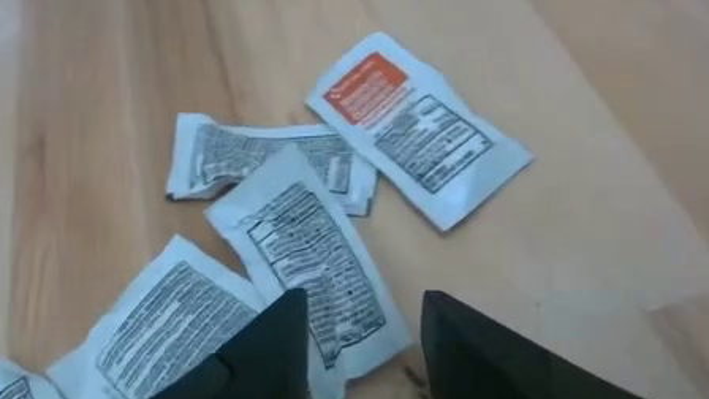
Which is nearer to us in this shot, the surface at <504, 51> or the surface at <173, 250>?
the surface at <173, 250>

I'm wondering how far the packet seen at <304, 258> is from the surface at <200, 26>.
around 10 cm

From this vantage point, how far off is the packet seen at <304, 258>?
around 13 cm

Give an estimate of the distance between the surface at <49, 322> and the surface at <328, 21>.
around 12 cm

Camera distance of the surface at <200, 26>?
around 18 cm

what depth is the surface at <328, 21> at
around 17 cm

